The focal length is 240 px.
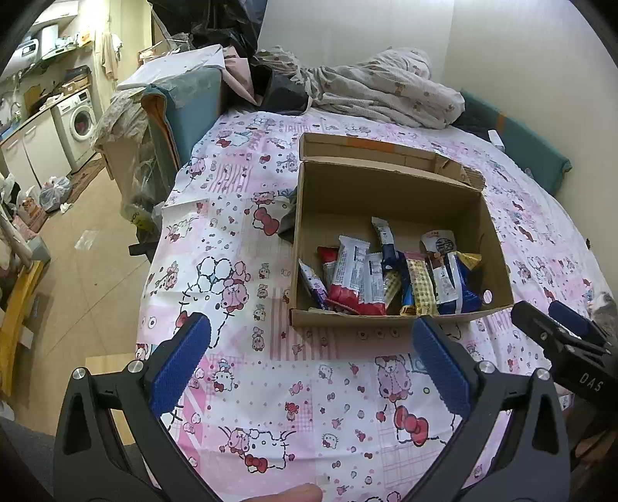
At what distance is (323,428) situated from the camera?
19.8 cm

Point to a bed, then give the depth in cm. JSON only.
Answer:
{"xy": [270, 386], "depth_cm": 22.6}

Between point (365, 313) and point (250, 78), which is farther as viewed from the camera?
point (250, 78)

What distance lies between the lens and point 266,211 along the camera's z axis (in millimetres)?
401

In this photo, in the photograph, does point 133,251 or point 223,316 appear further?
point 133,251

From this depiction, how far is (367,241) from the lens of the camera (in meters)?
0.350

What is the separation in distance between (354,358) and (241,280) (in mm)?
181

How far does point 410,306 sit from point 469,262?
115 millimetres

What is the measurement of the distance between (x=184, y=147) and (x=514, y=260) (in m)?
0.764

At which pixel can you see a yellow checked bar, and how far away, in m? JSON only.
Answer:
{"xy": [421, 288], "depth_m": 0.270}

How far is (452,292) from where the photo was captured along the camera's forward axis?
0.260m

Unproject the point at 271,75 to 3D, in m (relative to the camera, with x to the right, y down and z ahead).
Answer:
(-0.148, -0.659, 0.730)

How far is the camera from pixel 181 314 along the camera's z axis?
0.274 meters

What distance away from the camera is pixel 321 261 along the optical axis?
329 mm

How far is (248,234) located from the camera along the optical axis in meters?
0.372

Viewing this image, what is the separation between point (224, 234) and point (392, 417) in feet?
1.173

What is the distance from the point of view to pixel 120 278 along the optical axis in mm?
793

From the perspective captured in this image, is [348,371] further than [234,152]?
No

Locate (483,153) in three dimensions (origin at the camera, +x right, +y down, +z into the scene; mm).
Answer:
(767, -416, 792)
